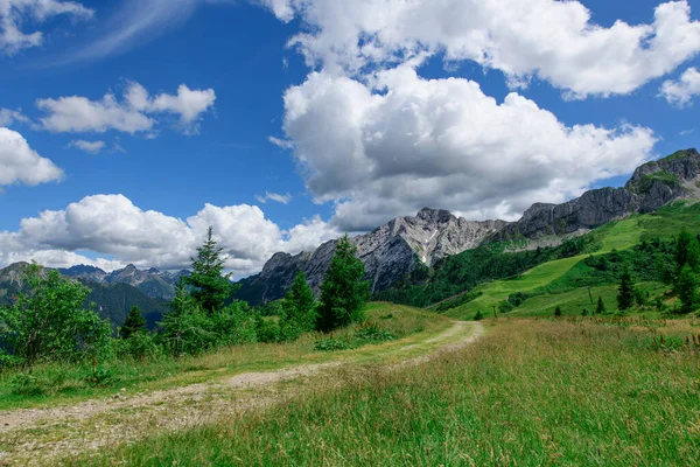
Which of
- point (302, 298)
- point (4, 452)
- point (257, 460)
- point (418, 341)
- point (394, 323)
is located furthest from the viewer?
point (302, 298)

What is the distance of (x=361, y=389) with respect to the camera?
28.5ft

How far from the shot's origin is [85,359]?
15.4 meters

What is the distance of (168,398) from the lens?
9.79m

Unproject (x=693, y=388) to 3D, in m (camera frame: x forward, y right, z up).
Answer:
(6.83, 6.48, -2.91)

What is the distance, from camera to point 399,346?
73.6 feet

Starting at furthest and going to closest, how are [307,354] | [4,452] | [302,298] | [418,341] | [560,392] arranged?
1. [302,298]
2. [418,341]
3. [307,354]
4. [560,392]
5. [4,452]

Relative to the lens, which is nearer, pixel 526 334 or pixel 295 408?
pixel 295 408

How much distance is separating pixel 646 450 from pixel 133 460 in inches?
264

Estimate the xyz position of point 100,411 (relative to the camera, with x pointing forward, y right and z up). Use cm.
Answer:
(855, -588, -420)

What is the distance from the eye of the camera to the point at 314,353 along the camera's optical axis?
1970 centimetres

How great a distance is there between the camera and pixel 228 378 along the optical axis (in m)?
12.7

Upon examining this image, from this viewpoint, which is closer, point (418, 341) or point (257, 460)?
point (257, 460)

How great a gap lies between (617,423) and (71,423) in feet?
33.4

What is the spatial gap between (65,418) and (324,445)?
688 centimetres

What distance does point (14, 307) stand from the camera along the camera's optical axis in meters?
15.3

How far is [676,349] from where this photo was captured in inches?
444

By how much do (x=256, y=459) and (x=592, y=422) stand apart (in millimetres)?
5000

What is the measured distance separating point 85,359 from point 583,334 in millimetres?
23538

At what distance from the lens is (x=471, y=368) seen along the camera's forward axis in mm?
10922

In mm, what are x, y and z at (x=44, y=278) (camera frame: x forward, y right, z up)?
(16375, -13791, -2030)

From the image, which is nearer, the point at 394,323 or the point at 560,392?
the point at 560,392

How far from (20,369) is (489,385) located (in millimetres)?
16698
